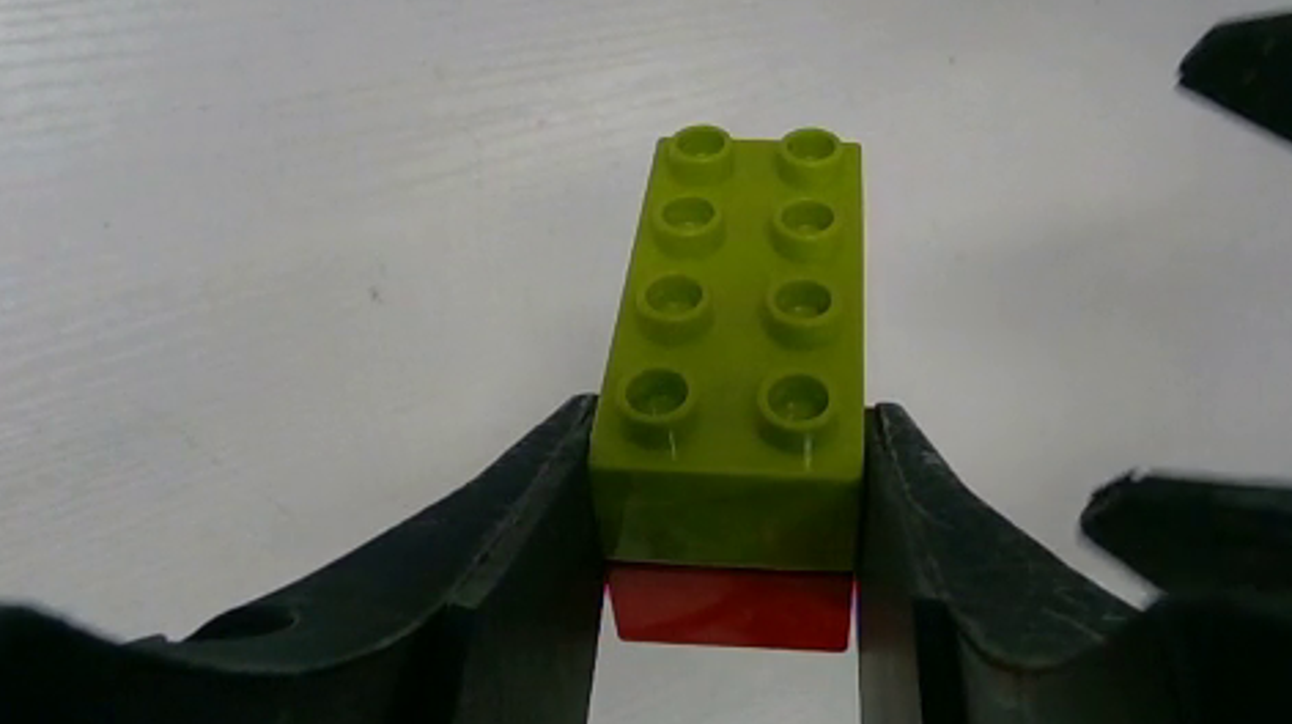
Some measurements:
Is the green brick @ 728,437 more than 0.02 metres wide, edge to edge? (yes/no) Yes
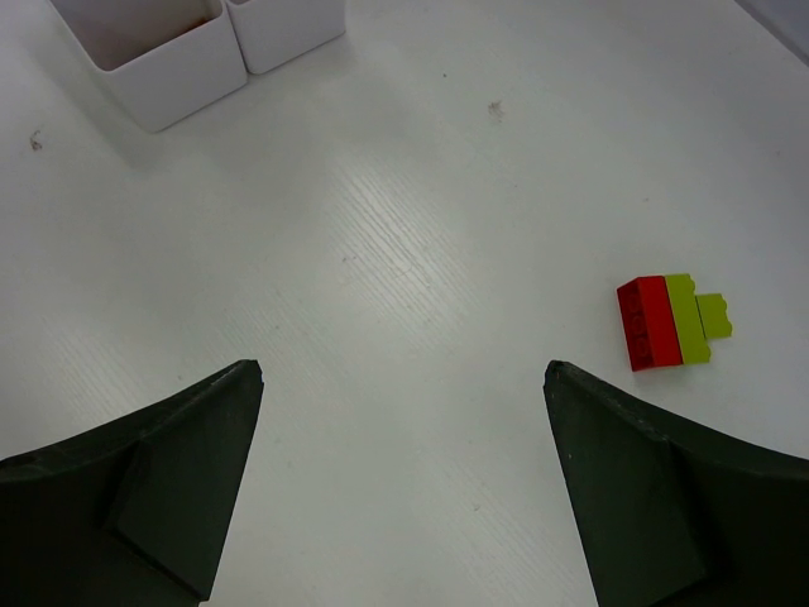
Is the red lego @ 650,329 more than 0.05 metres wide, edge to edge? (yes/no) No
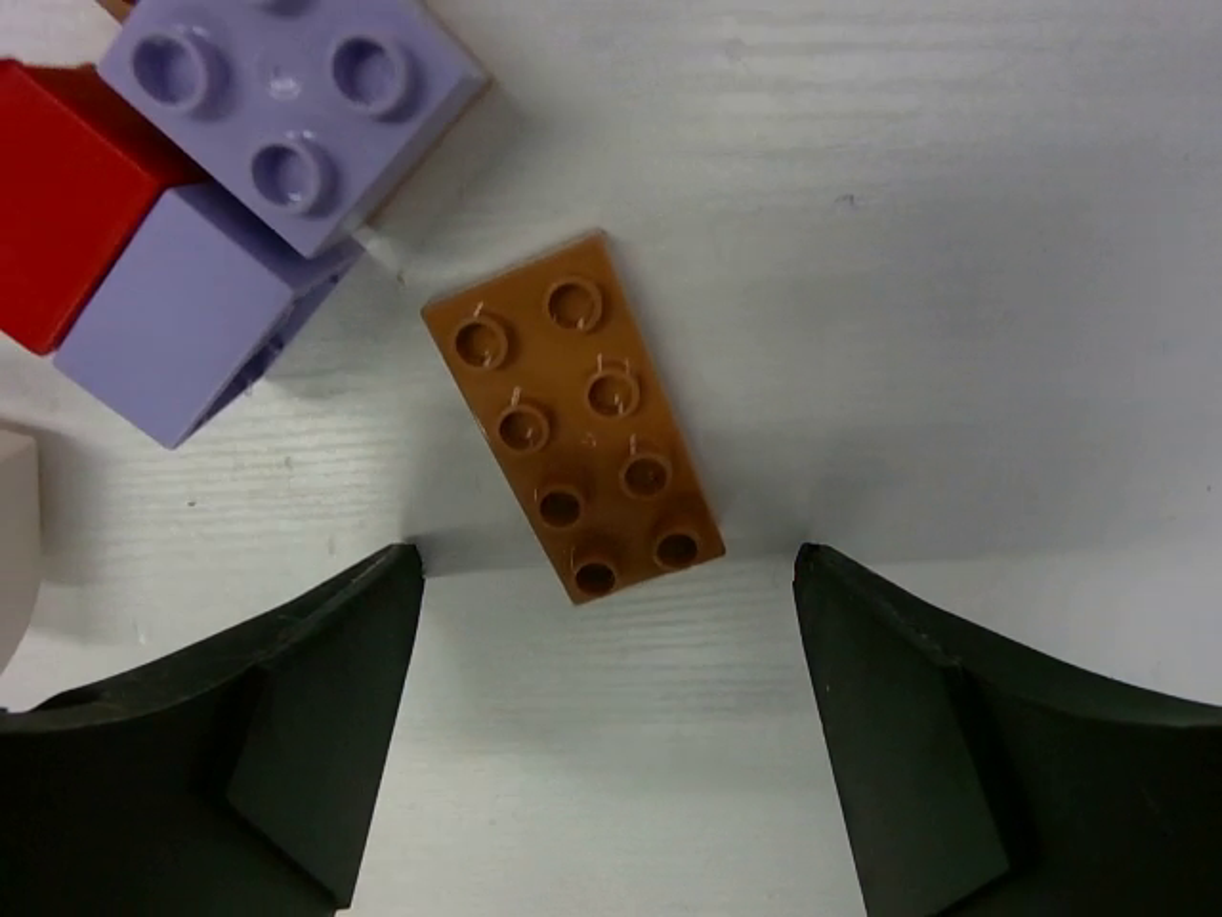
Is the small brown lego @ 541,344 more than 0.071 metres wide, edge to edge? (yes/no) No
